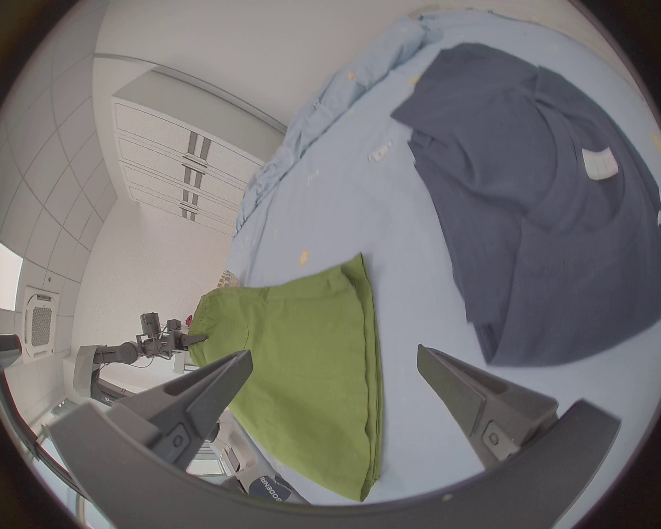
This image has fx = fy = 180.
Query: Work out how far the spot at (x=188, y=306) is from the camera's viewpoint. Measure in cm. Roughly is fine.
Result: Looking through the camera, the spot at (x=188, y=306) is about 258 cm away.
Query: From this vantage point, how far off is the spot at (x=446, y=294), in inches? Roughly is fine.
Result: In camera coordinates, the spot at (x=446, y=294) has a depth of 5 in.
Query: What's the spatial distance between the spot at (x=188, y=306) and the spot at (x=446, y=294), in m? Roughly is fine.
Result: Straight-line distance, the spot at (x=188, y=306) to the spot at (x=446, y=294): 3.62 m.
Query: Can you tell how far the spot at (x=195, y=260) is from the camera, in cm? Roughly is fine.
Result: The estimated depth of the spot at (x=195, y=260) from the camera is 253 cm.
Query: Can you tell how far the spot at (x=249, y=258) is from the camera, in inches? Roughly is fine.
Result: From the viewpoint of this photo, the spot at (x=249, y=258) is 27 in away.
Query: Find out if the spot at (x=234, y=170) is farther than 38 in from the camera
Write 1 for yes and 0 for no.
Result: 1
